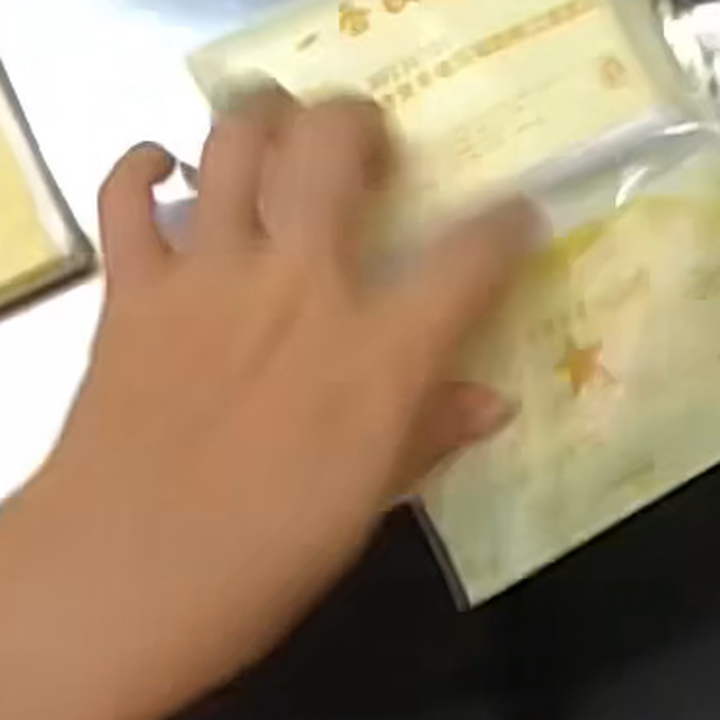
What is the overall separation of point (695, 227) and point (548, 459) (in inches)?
2.87

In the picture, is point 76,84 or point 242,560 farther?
point 76,84

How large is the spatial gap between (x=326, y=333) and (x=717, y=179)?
126 mm

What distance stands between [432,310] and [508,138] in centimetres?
6.3

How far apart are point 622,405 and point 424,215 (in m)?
0.073

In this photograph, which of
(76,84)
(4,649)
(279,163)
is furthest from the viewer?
(76,84)

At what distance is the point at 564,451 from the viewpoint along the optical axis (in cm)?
31.9

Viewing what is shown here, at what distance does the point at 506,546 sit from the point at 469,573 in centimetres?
1.2

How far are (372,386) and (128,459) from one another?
52 mm

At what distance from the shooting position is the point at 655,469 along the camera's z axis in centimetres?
31.9

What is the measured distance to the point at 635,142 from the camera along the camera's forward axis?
32.1 cm

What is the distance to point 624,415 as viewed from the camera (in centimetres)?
32.0

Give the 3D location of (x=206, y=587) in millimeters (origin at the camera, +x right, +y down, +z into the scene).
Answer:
(-30, 45, 249)

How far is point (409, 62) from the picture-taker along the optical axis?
1.037ft

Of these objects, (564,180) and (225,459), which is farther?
(564,180)

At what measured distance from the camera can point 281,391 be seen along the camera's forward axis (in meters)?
0.256

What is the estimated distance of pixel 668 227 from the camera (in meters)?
0.321

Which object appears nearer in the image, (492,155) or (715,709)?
(492,155)

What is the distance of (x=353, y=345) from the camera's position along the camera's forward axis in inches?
10.35

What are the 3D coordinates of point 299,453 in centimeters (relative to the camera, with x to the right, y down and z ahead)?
(-1.2, 1.9, 25.4)

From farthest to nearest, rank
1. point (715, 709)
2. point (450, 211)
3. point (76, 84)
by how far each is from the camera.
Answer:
point (715, 709) → point (76, 84) → point (450, 211)

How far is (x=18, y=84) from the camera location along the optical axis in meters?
0.332

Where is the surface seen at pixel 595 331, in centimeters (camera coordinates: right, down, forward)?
(6.2, -0.7, 32.1)
